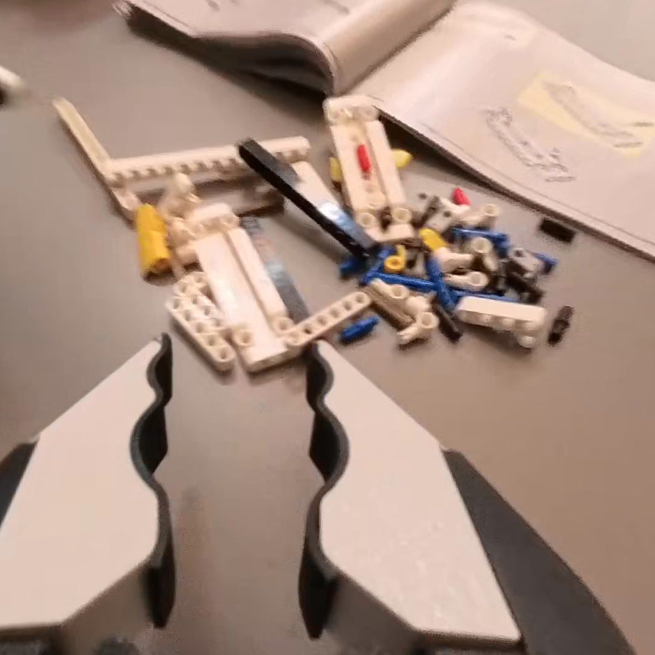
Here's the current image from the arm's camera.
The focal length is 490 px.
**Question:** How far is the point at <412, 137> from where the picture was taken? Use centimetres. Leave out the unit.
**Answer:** 28.6

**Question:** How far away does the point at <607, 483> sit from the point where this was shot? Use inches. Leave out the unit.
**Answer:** 7.2

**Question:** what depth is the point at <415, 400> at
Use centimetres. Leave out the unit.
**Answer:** 19.3

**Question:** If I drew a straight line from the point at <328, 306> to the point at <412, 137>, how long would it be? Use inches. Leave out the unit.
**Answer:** 4.8

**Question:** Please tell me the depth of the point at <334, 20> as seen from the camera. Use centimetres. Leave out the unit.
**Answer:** 29.0

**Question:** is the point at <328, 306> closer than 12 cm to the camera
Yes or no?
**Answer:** No.

